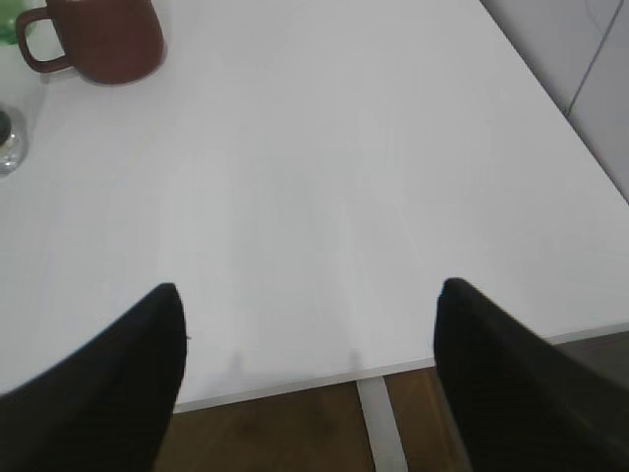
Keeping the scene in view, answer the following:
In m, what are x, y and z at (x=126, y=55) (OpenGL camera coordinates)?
(-0.168, 0.143, -0.429)

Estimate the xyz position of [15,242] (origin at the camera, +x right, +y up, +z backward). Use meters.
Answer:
(-0.220, -0.018, -0.354)

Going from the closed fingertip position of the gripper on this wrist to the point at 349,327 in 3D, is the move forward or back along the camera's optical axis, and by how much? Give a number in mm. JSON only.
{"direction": "forward", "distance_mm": 191}

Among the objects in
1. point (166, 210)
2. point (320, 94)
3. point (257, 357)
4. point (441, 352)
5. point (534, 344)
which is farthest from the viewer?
point (320, 94)

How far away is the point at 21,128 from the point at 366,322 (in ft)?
1.083

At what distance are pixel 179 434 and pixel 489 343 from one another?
24.6 cm

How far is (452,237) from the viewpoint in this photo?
349mm

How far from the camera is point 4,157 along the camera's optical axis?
0.384 meters

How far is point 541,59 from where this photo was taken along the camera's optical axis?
0.456m

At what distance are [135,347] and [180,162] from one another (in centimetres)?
32.4

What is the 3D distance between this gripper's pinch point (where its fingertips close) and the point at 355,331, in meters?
0.197

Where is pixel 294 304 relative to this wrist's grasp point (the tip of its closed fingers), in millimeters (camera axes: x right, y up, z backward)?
(-14, -32, -201)

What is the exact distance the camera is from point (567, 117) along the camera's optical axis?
0.429 m

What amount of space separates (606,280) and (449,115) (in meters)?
0.180

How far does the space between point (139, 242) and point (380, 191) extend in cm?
18.5

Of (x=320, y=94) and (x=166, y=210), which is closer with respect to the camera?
(x=166, y=210)

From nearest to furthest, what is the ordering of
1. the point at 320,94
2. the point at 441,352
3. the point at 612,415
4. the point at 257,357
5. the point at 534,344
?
the point at 612,415, the point at 534,344, the point at 441,352, the point at 257,357, the point at 320,94

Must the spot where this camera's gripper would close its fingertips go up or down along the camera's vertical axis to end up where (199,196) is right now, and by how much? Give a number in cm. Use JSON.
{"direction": "up", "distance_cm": 4.3}

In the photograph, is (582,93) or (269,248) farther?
(582,93)

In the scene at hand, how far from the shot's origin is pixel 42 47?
1.588ft

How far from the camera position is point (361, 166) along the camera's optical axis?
1.279ft

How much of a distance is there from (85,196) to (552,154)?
37.3 cm

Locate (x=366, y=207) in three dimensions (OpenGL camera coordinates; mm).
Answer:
(38, 8, -366)

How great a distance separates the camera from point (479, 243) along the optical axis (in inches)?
13.64

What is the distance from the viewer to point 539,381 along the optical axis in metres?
0.076

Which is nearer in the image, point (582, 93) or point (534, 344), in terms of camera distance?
point (534, 344)

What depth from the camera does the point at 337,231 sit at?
354 mm
